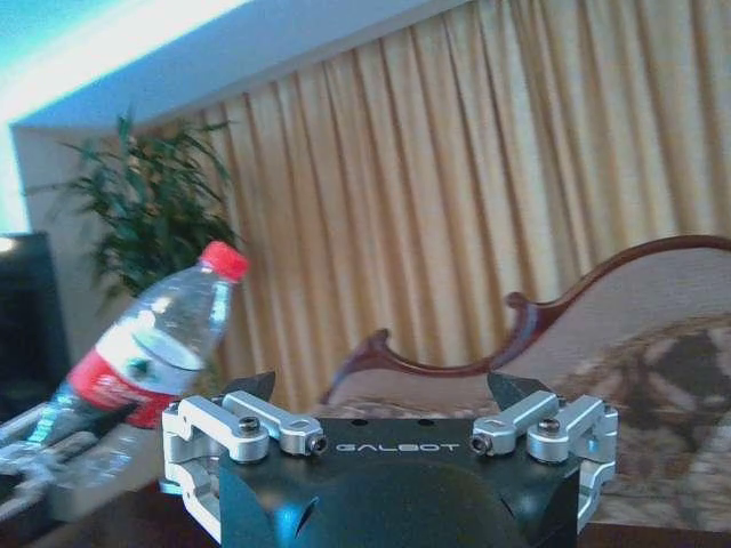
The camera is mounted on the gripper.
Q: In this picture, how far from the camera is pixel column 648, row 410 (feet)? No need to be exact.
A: 4 ft.
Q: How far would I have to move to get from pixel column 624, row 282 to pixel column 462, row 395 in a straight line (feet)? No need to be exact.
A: 2 ft.
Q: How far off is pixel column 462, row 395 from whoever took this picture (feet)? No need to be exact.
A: 6 ft.
